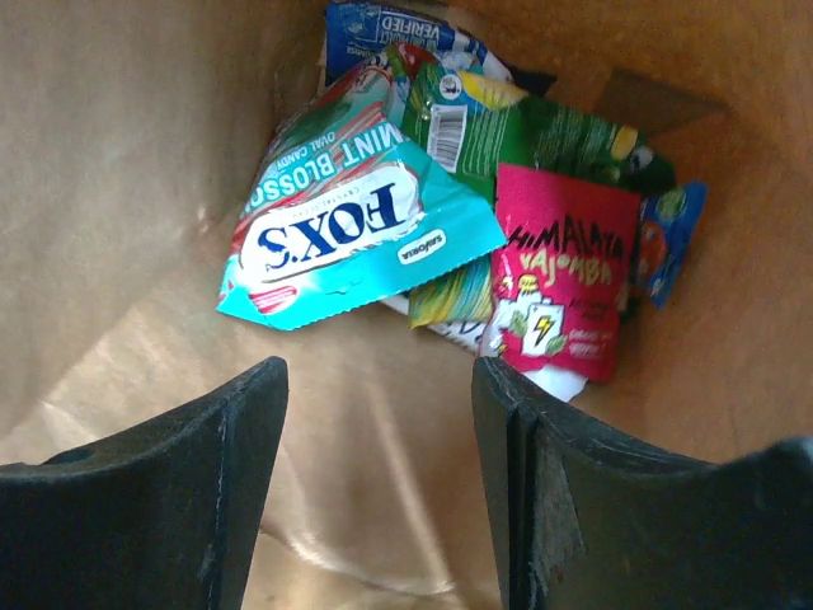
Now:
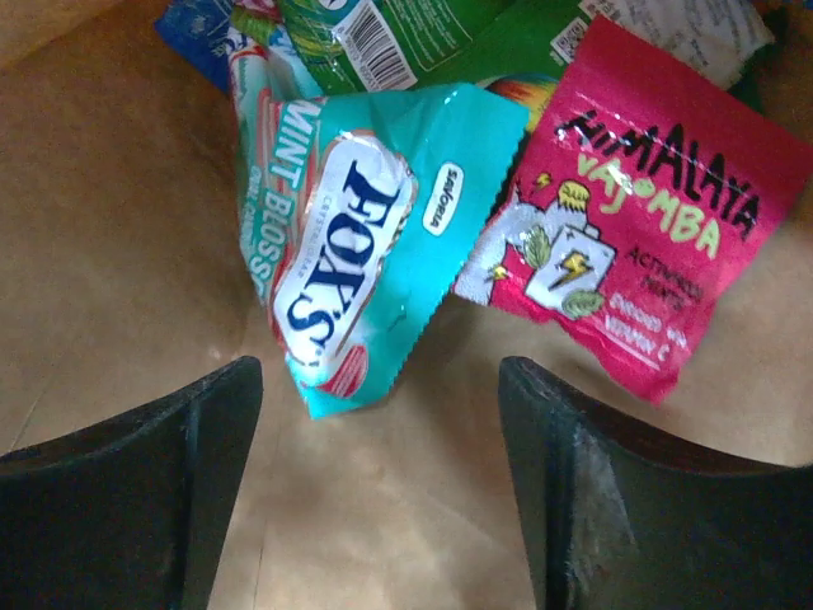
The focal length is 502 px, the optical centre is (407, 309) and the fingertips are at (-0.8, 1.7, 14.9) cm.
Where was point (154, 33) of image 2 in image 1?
[325, 5]
